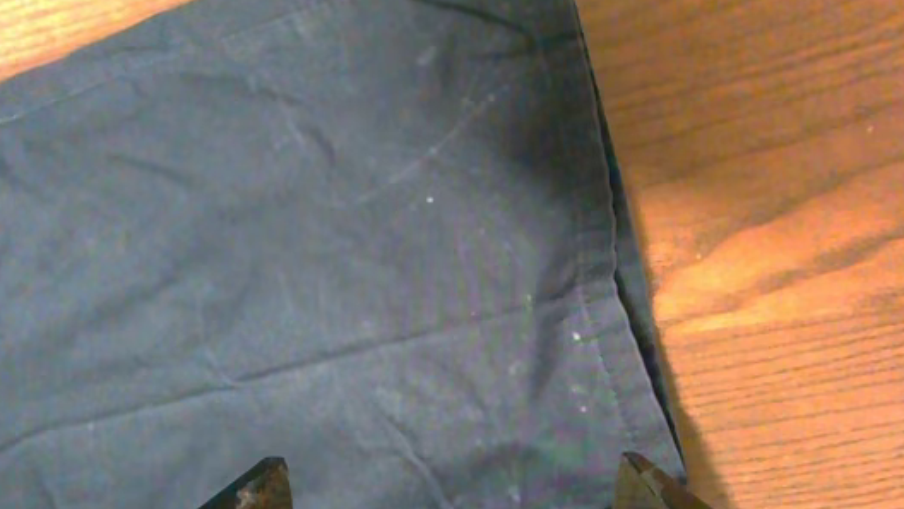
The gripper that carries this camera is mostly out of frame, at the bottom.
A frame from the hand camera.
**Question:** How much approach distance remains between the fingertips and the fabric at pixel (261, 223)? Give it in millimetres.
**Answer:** Close to 148 mm.

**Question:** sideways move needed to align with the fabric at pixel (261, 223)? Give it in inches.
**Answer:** Maybe 3.1 in left.

